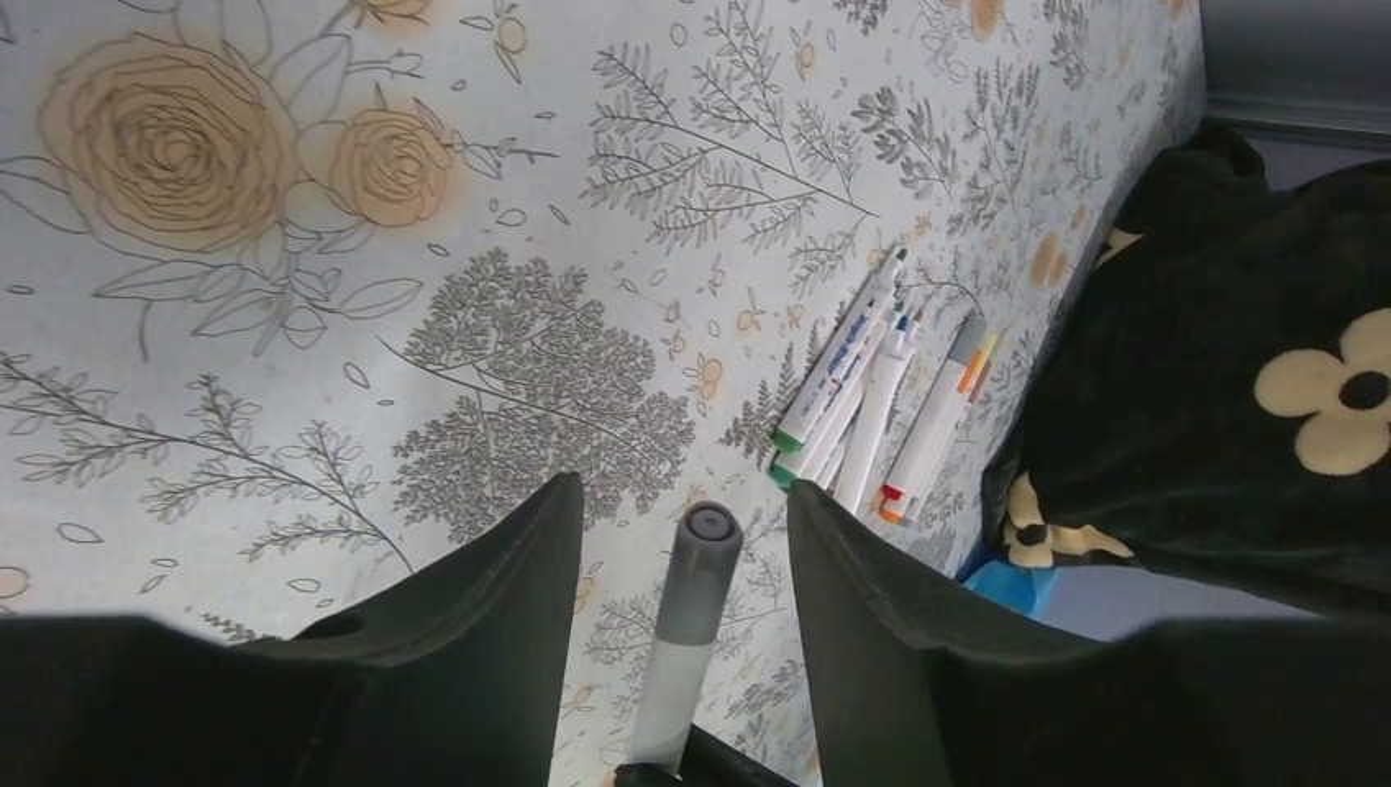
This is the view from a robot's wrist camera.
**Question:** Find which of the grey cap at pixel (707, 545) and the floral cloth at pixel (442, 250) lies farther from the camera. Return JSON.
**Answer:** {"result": "floral cloth"}

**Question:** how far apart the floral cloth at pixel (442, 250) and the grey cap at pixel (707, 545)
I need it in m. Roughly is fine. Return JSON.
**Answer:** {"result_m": 0.11}

